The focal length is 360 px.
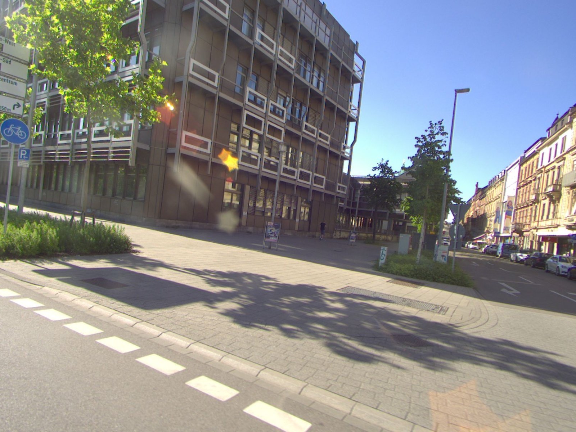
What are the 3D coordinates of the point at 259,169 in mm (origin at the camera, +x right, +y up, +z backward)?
(-2160, 3319, -26073)

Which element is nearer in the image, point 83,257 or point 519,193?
point 83,257

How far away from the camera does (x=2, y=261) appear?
25.0 ft

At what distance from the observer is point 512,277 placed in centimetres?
2010

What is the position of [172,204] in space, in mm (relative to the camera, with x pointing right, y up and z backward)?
(-7016, 673, -21222)

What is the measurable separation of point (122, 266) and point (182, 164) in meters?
13.9

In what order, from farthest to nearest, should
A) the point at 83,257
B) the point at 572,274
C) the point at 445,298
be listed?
the point at 572,274 → the point at 445,298 → the point at 83,257

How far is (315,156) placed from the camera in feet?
106

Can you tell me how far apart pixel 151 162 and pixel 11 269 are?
1411cm

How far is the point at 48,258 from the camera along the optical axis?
8.48 m

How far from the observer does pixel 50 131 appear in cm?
2912

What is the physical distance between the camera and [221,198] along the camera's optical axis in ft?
80.7

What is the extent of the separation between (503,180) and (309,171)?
60763 millimetres

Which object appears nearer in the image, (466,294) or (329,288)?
(329,288)

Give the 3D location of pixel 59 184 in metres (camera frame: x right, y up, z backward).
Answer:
(-18.40, 2.45, -27.70)

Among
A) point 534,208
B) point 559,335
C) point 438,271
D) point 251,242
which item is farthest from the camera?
point 534,208

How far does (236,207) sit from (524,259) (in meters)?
29.3

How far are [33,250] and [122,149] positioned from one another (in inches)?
579

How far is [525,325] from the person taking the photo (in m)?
7.57

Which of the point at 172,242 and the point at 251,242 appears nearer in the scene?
the point at 172,242

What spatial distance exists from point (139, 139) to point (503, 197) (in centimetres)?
7398

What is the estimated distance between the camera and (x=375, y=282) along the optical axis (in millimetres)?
10998

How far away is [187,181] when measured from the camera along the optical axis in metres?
22.0
